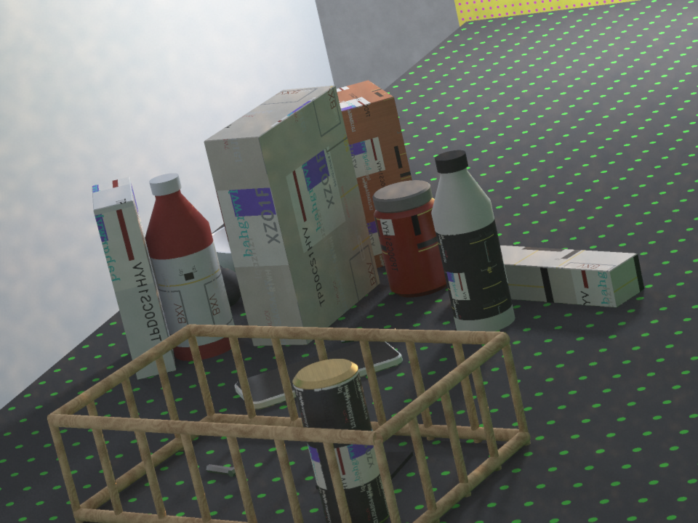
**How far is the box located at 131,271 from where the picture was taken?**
2.36 meters

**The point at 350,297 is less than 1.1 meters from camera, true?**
No

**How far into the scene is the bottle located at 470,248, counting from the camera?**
2.28 meters

